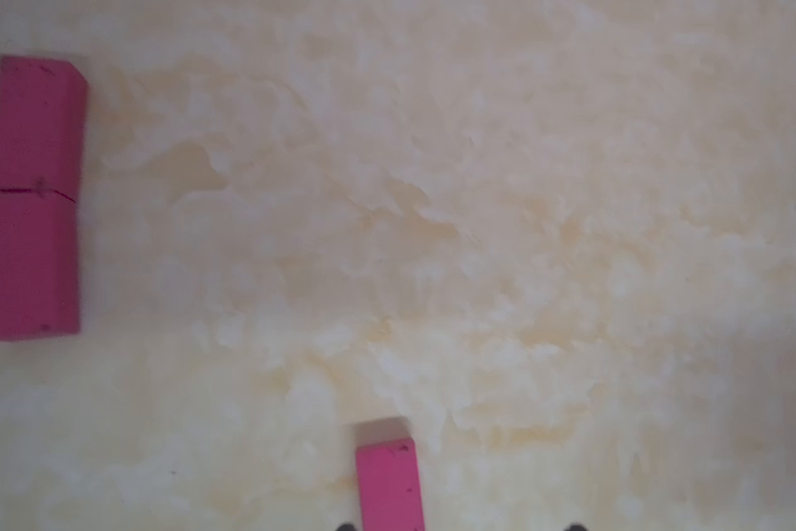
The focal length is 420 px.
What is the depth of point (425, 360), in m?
0.223
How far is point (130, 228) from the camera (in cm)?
20.5
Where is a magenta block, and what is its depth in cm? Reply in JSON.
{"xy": [387, 464], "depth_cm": 19.9}
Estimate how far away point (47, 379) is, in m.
0.190
